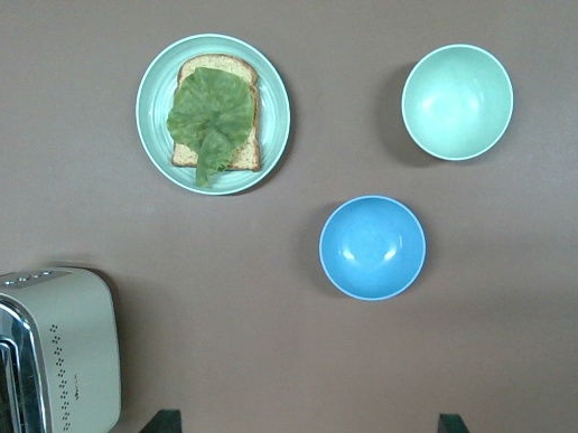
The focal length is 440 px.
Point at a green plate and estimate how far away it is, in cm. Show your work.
Location: (156, 94)
Endpoints: (212, 34), (212, 194)
Size in pixels = 194 - 34 = 160 px
Actual size ≈ 20.2 cm
Depth = focal length · actual size / size in pixels = 440 · 20.2 / 160 = 55.5 cm
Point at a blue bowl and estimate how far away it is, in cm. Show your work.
Location: (372, 243)
Endpoints: (319, 248), (425, 248)
Size in pixels = 425 - 319 = 106 px
Actual size ≈ 13.7 cm
Depth = focal length · actual size / size in pixels = 440 · 13.7 / 106 = 56.9 cm
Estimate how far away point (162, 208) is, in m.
0.601
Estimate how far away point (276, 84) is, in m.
0.558
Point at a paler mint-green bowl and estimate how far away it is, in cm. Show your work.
Location: (457, 101)
Endpoints: (457, 44), (457, 159)
Size in pixels = 159 - 44 = 115 px
Actual size ≈ 13.4 cm
Depth = focal length · actual size / size in pixels = 440 · 13.4 / 115 = 51.3 cm
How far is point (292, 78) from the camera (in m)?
0.571
